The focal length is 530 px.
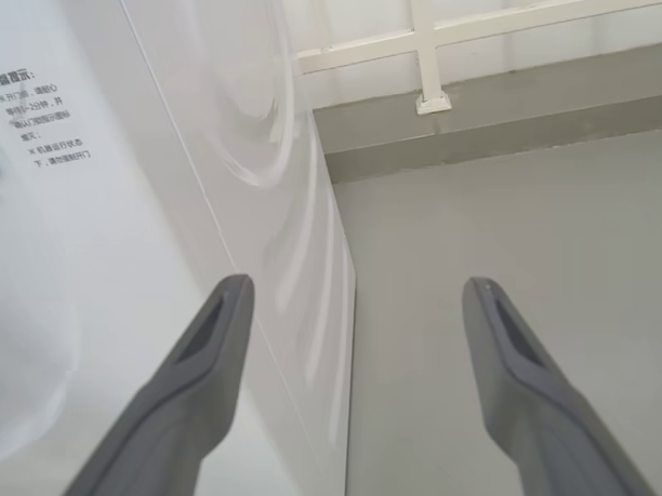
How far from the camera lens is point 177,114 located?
0.301 m

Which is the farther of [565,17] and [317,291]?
[565,17]

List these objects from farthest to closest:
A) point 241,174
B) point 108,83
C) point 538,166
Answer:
point 538,166
point 241,174
point 108,83

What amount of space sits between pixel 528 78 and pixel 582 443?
4.202 ft

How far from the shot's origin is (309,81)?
4.165ft

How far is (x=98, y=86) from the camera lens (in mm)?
239

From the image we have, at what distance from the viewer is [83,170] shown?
0.259 m

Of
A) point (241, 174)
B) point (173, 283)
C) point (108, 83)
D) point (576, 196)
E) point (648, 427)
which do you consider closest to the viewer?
point (108, 83)

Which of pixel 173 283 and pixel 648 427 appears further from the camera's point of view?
pixel 648 427

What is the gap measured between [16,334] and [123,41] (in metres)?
0.219

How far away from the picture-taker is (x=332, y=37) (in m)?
1.162

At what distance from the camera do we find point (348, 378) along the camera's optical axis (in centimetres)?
69.3

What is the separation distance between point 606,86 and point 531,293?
57.5cm

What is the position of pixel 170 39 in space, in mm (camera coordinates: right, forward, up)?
(-92, 306, 120)

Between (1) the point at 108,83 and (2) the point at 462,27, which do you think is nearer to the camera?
(1) the point at 108,83

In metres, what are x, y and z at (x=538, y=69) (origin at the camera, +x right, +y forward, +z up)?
(0.485, 1.228, 0.418)

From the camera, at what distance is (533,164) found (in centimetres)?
103.5

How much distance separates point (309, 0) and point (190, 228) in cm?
96.5

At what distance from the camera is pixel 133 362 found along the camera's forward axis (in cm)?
33.6

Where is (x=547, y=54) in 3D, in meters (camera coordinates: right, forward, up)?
(0.493, 1.193, 0.441)

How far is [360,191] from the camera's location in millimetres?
1134

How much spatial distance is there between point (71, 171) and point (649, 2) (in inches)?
46.27

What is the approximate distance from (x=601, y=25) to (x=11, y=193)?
1.234 metres
